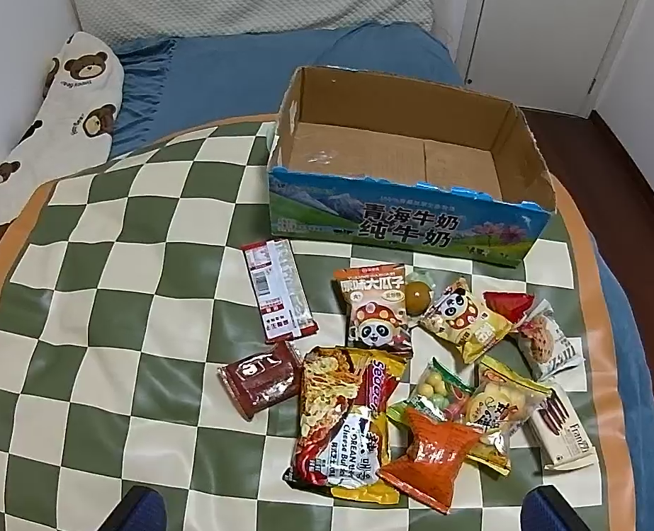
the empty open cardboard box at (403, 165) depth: 63.8 centimetres
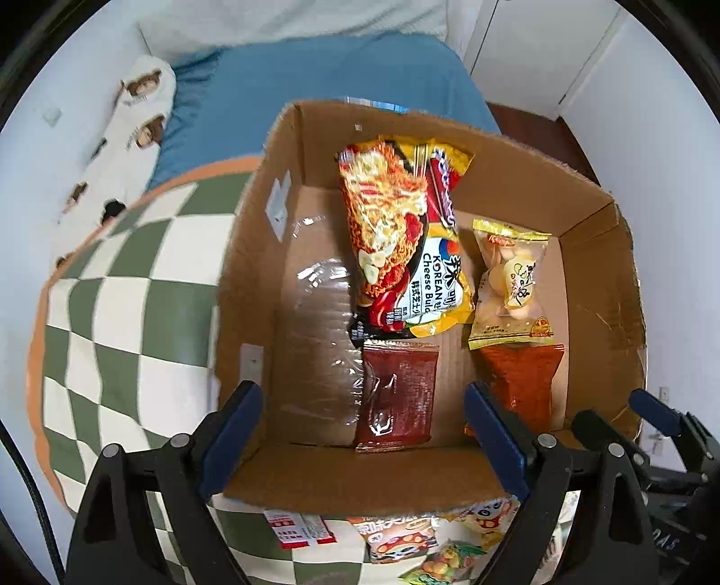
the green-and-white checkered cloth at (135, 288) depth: 20.7 centimetres
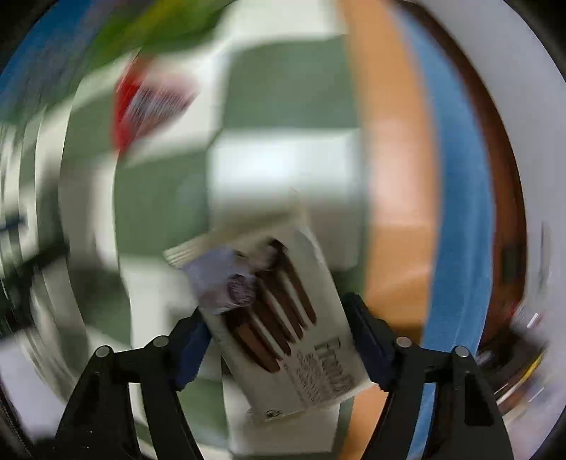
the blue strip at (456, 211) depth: 10.5 centimetres
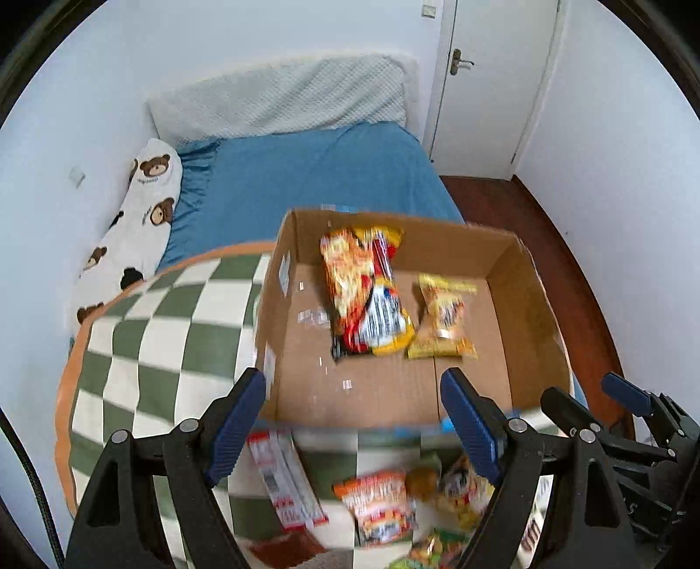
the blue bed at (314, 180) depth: 103.0 centimetres
